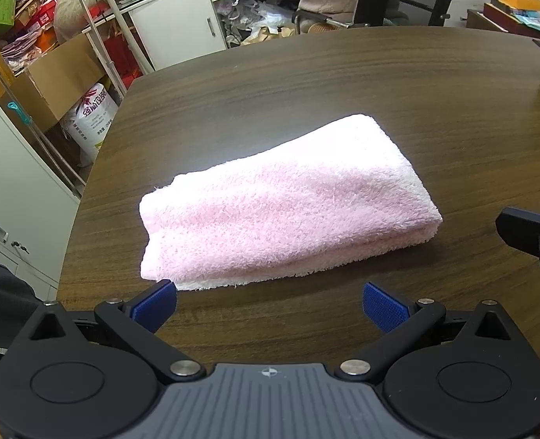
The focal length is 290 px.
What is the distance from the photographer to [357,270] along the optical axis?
218mm

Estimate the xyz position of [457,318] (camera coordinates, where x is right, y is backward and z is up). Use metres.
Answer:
(0.065, -0.082, -0.035)

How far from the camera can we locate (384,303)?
0.369ft

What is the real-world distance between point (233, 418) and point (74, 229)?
1.173 feet

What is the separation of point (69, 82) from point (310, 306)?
1.527m

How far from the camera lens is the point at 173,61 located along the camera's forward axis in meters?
1.323

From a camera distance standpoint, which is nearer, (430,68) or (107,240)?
(107,240)

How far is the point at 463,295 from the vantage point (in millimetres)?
186

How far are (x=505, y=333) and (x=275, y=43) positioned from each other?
0.544 metres

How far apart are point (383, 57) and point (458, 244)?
0.326 m

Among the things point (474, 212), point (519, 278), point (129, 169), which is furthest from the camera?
point (129, 169)

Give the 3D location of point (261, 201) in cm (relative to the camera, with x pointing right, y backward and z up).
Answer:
(-0.7, -23.5, 1.4)

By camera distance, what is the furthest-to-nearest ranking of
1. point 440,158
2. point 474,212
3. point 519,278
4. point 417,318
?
point 440,158 → point 474,212 → point 519,278 → point 417,318

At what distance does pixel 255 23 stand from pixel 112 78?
81.5cm

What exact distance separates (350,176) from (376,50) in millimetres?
321

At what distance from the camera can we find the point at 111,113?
1326 millimetres

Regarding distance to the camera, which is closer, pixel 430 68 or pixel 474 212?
pixel 474 212

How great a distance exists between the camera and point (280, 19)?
123.1 centimetres

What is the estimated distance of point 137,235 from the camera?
0.282 m

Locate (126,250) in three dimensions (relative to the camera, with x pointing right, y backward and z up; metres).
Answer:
(-0.147, -0.275, -0.032)

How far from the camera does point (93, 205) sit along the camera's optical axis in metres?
0.326

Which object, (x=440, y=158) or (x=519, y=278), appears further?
(x=440, y=158)

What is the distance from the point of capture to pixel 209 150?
1.083 feet
